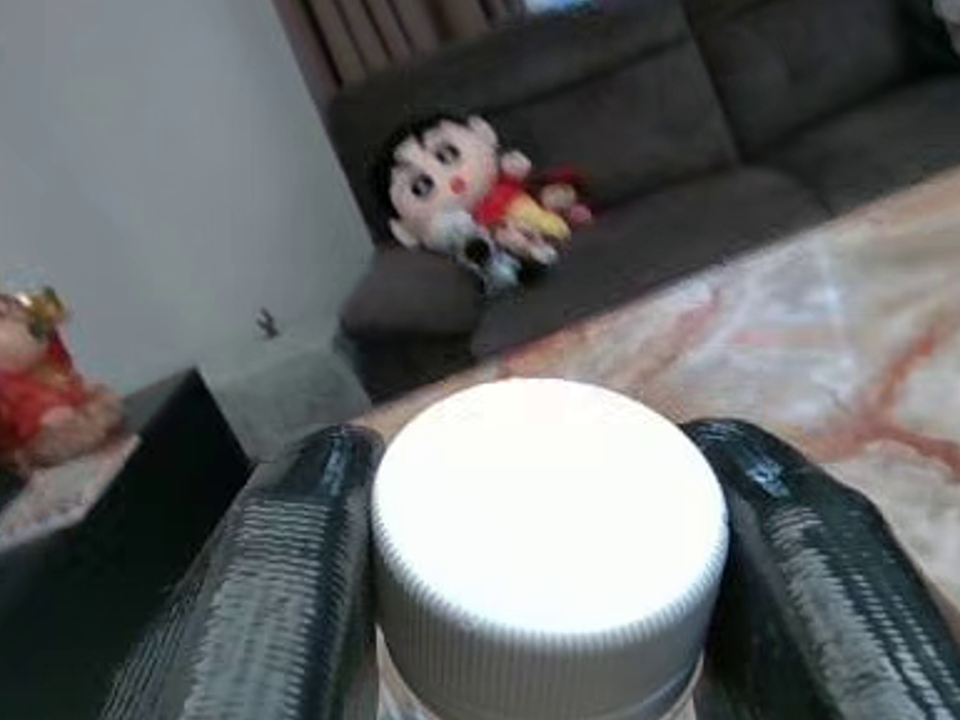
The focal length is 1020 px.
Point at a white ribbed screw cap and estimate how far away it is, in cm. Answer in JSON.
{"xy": [544, 536], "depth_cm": 8.1}
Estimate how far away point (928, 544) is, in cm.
37.1
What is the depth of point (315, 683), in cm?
6.0
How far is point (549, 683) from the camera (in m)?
0.077
